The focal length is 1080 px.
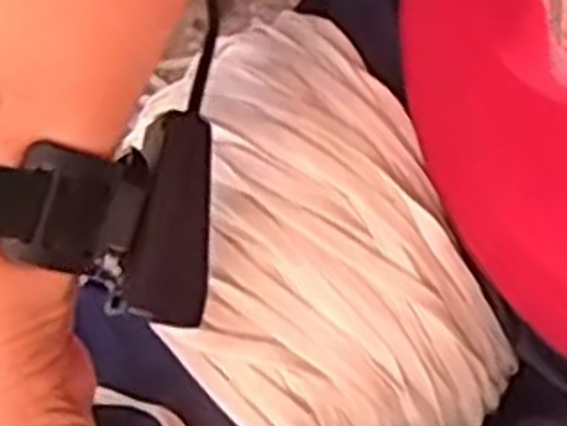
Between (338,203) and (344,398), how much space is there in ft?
0.243

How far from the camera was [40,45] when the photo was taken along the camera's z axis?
30.0cm

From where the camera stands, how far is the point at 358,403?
40.7 centimetres

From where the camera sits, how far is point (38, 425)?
31.2cm

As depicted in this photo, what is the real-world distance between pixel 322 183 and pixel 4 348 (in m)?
0.134

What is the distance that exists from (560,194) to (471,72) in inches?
1.93

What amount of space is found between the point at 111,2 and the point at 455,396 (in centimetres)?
21.4

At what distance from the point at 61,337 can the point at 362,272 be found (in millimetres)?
116

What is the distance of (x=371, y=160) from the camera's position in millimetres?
394

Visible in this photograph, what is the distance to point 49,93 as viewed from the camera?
0.304 meters

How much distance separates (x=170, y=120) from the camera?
35.9cm

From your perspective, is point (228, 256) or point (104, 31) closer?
point (104, 31)

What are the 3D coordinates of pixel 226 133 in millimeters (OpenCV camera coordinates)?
(-21, -29, 391)

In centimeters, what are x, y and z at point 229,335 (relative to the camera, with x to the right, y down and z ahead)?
(-1.9, 4.3, 38.3)

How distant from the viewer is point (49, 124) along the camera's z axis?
1.003ft

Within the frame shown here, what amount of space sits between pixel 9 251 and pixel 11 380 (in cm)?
3.8

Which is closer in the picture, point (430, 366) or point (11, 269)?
point (11, 269)

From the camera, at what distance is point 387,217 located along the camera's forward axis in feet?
1.284

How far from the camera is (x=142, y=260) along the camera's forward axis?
349 mm

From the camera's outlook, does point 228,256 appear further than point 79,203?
Yes

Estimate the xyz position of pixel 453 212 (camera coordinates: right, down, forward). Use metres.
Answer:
(0.063, 0.000, 0.403)
